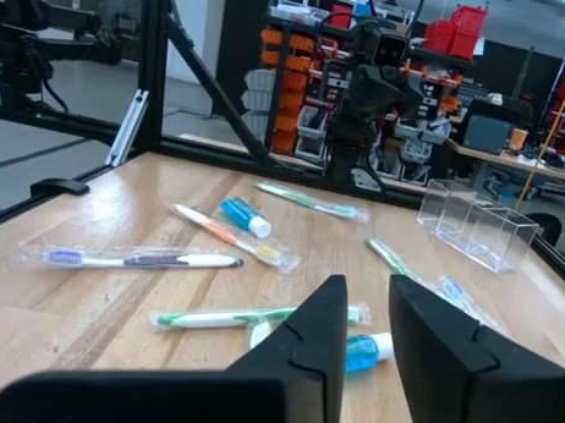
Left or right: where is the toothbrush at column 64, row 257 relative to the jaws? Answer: left
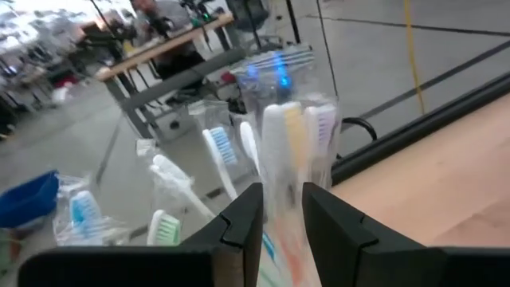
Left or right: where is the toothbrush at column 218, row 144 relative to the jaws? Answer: left
